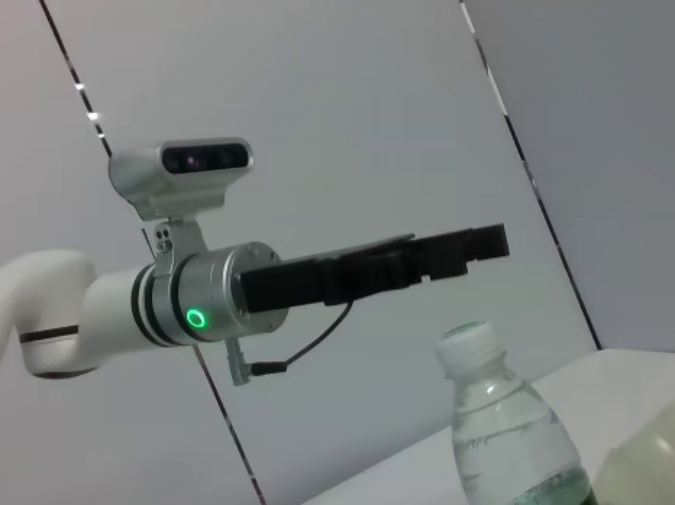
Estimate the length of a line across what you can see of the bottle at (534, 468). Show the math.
True span: about 6.0 cm
Edges: (467, 495), (577, 451)
Span in pixels = sqrt((577 - 467)^2 + (495 - 451)^2) = 118 px
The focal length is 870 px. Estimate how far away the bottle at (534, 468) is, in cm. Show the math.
Distance = focal length * true span / span in pixels = 870 * 6.0 / 118 = 44.2 cm
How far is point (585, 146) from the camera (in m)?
0.882
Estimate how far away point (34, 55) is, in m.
0.862
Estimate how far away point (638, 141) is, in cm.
80.5
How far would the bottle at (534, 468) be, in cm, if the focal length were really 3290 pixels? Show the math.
Distance = focal length * true span / span in pixels = 3290 * 6.0 / 118 = 167.3 cm
